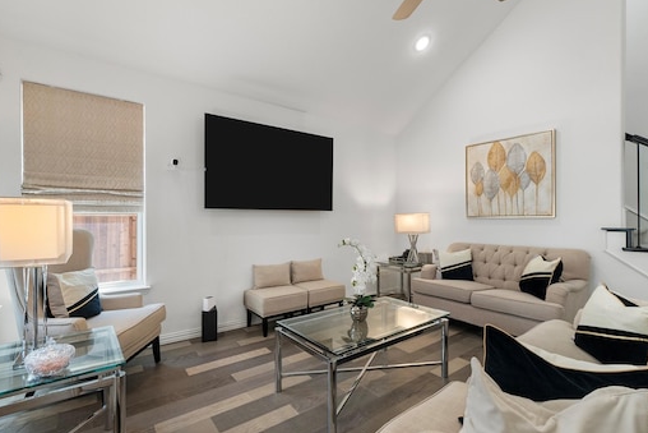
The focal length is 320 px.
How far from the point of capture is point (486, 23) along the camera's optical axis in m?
4.06

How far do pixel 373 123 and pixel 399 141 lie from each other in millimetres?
636

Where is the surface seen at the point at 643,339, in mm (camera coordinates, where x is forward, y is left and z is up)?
(1611, -1522, -587)

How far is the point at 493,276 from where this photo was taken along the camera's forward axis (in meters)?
3.82

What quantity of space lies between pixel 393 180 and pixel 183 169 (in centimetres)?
325

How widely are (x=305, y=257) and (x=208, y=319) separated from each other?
4.86ft

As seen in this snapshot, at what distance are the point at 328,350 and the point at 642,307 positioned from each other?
1.67 metres

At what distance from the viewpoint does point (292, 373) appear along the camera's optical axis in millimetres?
2428

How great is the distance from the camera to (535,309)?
2.93m

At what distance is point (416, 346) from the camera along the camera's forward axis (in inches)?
121

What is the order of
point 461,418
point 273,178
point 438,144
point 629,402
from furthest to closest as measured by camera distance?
point 438,144
point 273,178
point 461,418
point 629,402

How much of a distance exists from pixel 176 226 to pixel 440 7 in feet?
12.0

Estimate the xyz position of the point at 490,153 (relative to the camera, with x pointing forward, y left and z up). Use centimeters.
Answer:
(415, -207, 78)

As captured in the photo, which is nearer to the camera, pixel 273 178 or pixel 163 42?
pixel 163 42

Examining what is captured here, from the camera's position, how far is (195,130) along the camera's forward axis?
3.33 metres

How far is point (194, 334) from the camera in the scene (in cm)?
324

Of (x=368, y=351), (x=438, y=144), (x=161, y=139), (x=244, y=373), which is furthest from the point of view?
(x=438, y=144)

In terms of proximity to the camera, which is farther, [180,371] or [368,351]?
[180,371]

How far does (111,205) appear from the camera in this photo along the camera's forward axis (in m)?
2.88

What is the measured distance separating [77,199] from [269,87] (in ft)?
7.33

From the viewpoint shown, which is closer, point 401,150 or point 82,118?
point 82,118

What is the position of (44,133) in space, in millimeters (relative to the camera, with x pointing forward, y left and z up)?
(2563, 2302, 679)

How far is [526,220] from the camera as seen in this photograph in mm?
3922
